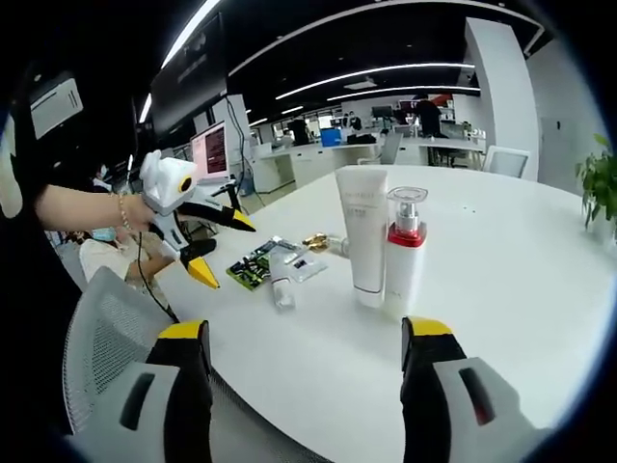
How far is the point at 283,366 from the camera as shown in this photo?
211 millimetres

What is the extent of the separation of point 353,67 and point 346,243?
5.096 m

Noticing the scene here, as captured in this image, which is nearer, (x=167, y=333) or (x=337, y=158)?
(x=167, y=333)

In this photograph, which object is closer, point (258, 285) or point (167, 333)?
point (167, 333)

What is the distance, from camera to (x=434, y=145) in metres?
1.919

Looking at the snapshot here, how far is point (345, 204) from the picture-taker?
223 mm

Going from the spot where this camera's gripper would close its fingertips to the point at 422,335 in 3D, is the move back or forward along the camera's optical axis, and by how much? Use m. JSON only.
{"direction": "back", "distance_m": 0.047}

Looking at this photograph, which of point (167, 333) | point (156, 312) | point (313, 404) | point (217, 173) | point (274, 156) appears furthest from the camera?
point (274, 156)

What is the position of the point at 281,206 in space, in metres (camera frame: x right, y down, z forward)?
(-0.091, -0.094, 0.754)

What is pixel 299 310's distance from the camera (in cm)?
29.5

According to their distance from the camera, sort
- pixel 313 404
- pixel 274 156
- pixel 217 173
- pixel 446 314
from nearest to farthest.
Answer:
pixel 313 404, pixel 446 314, pixel 217 173, pixel 274 156

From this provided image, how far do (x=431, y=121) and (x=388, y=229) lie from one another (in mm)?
3936

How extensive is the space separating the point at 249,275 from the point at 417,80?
252.77 inches

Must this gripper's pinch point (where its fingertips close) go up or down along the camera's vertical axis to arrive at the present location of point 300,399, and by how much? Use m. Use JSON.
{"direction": "down", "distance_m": 0.127}

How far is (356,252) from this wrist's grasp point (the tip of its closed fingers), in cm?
12.7

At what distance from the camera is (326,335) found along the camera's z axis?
243mm

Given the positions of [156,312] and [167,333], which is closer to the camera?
[167,333]

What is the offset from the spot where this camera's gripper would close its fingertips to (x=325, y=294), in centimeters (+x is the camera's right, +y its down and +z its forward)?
(2.0, 4.5, 18.6)

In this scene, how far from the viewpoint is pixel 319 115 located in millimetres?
5246

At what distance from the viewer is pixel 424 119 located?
2782 mm

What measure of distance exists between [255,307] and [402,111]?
5.598 meters

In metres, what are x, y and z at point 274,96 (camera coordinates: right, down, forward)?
(-0.844, -3.658, 4.600)

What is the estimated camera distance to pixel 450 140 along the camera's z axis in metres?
2.299

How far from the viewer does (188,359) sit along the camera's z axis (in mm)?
63

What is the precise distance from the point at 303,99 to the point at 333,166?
3624 mm

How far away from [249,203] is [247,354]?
357.5 centimetres

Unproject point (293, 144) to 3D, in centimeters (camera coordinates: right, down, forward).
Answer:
(-27.5, -202.6, 439.2)
